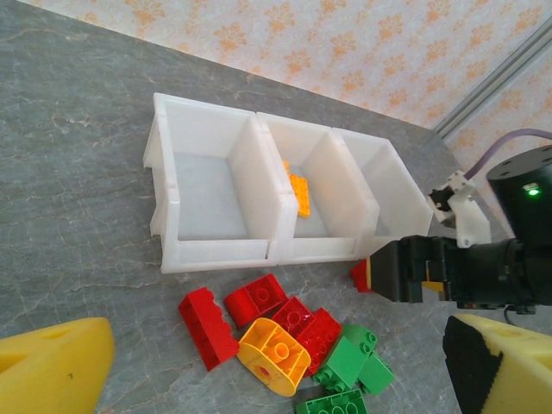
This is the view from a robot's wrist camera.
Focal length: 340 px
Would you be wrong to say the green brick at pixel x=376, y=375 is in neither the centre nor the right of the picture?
Yes.
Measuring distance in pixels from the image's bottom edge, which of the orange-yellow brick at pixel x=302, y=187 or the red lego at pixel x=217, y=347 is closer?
The red lego.
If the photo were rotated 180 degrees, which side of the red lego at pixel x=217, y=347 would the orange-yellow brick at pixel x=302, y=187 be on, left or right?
Left.
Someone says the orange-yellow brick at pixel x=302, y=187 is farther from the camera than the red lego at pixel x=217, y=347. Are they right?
Yes.
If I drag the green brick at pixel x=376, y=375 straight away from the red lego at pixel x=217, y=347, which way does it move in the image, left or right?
Right.
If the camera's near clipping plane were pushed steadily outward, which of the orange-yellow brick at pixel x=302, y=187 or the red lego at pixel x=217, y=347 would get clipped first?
The red lego.
